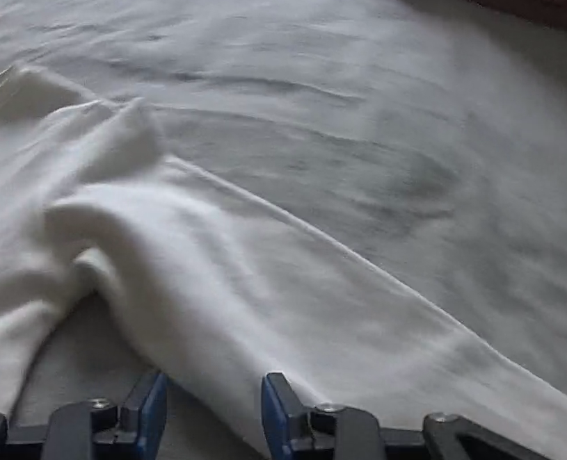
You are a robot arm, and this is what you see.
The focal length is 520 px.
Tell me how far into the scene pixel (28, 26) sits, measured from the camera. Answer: 41.2cm
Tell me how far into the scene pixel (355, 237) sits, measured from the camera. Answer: 24.8cm
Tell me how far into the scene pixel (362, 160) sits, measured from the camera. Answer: 29.9cm
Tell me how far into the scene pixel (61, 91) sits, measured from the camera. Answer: 29.5cm
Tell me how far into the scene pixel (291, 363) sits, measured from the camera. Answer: 16.0cm
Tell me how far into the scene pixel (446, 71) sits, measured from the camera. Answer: 42.0cm
